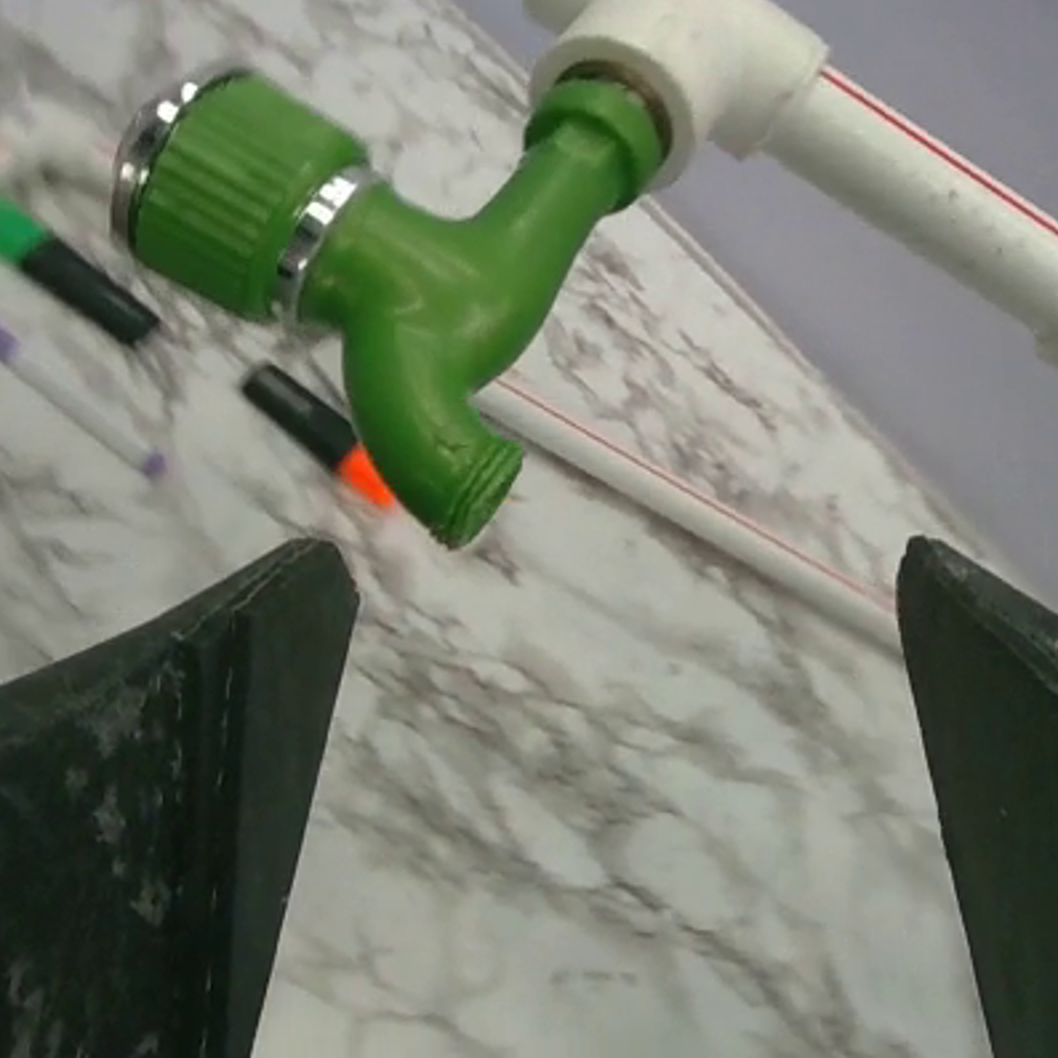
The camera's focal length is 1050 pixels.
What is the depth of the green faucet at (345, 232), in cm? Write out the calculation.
Physical size ≈ 7.1 cm
Endpoints: (125, 136), (545, 320)
Size in pixels = √((545 - 125)² + (320 - 136)²) = 459 px
Depth = focal length · physical size / size in pixels = 1050 · 7.1 / 459 = 16.2 cm
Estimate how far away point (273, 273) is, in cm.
16.4
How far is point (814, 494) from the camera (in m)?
0.740
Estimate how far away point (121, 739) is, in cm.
8.8
